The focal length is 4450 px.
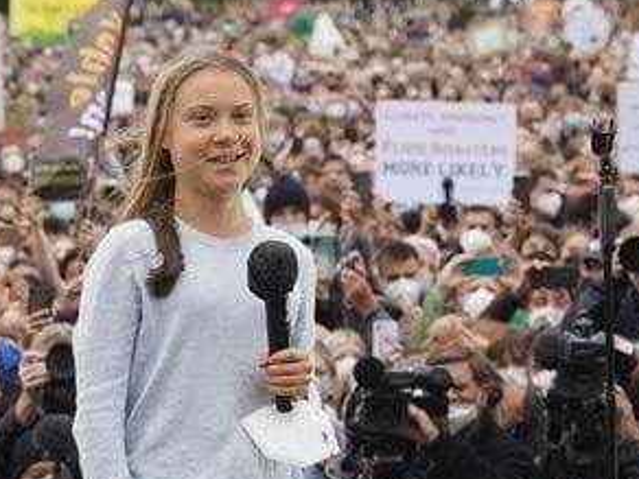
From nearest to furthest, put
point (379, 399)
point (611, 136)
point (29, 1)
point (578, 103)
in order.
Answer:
1. point (611, 136)
2. point (379, 399)
3. point (578, 103)
4. point (29, 1)

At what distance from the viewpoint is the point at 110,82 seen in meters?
22.4

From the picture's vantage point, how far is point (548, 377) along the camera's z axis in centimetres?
1394

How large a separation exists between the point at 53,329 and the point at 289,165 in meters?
17.3

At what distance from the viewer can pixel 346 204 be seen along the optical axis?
71.8 feet

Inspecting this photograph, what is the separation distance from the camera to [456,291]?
17.9 meters

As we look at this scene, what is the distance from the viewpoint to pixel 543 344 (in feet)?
37.7

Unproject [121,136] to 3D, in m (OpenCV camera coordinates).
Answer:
(-0.37, -0.19, 8.34)

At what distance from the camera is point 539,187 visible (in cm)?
2524

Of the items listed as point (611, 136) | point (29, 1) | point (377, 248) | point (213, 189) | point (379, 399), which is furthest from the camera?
point (29, 1)

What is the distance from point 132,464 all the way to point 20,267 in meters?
12.7

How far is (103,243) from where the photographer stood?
7.80 meters

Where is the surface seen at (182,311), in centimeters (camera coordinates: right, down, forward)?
(-24, 13, 772)

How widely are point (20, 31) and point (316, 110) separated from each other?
8.98 meters

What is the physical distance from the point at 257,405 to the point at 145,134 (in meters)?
0.53

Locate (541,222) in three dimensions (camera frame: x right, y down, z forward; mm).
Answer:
(1127, -89, 22596)

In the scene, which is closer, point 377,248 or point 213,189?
point 213,189

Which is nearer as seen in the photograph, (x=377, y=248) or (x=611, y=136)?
(x=611, y=136)

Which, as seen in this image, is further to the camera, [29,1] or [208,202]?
[29,1]

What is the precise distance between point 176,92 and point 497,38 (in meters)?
53.8

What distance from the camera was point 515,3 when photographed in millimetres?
79232

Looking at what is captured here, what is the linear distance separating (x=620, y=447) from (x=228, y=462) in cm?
465

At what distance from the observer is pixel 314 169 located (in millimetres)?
29258
